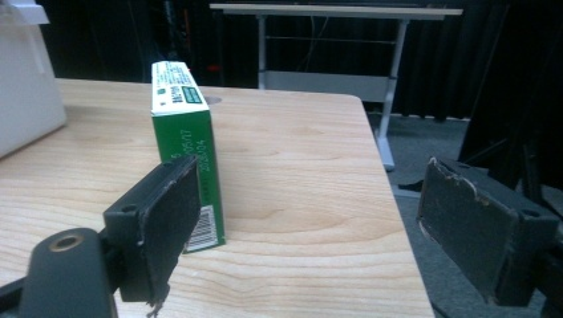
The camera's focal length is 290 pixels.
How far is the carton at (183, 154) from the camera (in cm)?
14.5
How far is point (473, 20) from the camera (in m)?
1.738
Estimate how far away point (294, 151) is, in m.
0.308
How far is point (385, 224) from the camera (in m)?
0.208
